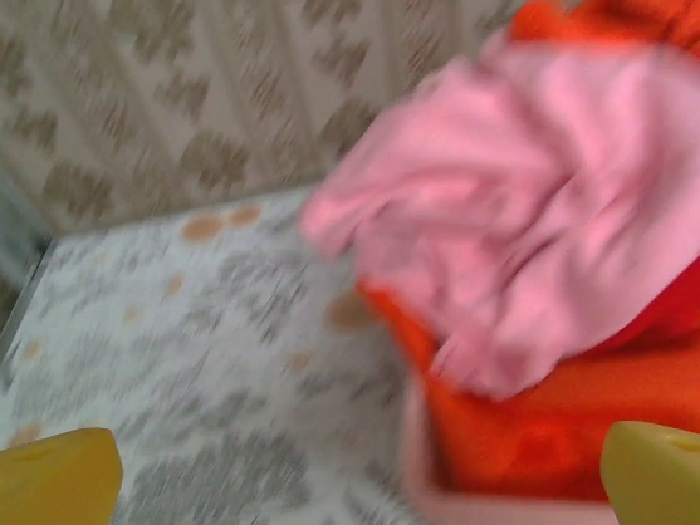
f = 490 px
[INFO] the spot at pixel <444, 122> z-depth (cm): 22
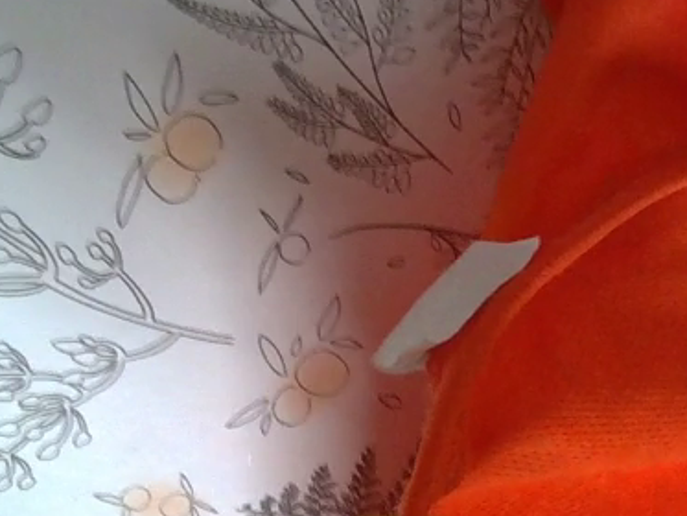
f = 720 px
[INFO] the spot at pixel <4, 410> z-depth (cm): 14
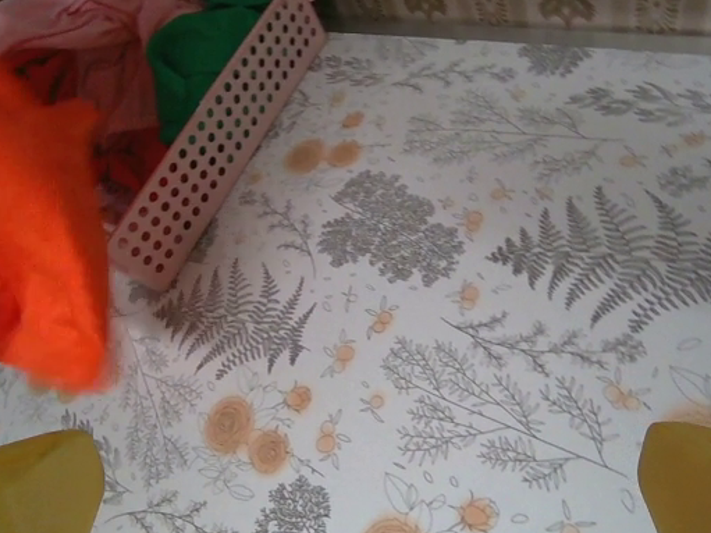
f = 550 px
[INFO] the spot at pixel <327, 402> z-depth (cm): 37
